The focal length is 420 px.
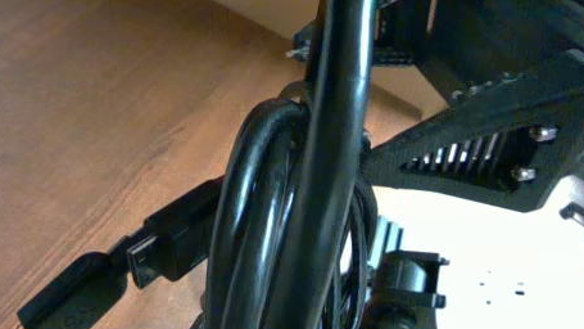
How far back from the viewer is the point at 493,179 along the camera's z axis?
177 millimetres

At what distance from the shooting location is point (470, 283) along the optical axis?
40.3cm

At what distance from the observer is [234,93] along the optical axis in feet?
2.440

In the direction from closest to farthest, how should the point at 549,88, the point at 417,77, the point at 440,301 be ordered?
the point at 549,88 → the point at 440,301 → the point at 417,77

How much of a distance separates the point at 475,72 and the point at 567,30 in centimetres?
5.3

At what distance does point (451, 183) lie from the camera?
6.83 inches

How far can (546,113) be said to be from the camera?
5.90 inches

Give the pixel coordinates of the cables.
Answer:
(250, 253)

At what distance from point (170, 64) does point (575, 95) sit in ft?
2.225

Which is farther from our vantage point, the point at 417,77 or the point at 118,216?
the point at 417,77

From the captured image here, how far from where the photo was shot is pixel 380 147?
164 millimetres

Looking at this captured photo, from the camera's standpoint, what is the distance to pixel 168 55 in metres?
0.745

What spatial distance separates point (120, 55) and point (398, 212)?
540 mm

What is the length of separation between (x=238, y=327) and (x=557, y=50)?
152 millimetres

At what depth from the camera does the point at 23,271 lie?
0.429 metres

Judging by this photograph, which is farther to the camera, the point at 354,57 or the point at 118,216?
the point at 118,216

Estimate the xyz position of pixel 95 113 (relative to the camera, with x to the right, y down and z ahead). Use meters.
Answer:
(-0.295, -0.077, 0.603)

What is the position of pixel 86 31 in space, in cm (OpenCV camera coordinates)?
(-35.8, -23.2, 70.5)
